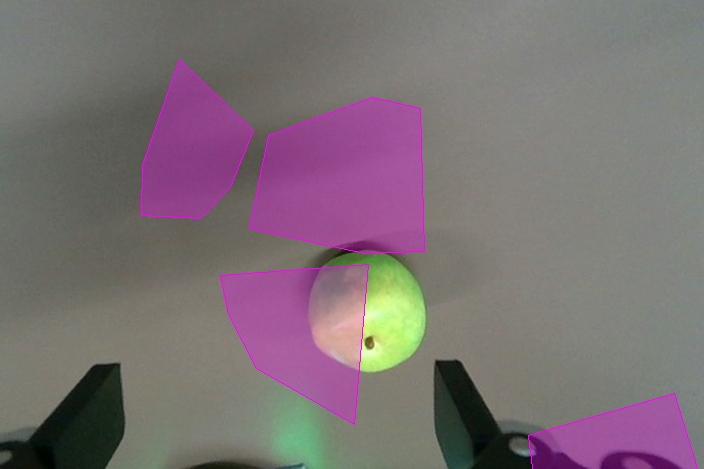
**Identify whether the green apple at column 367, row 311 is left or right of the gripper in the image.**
Hmm, right.

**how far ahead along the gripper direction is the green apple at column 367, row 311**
I'd say 17.9 cm.

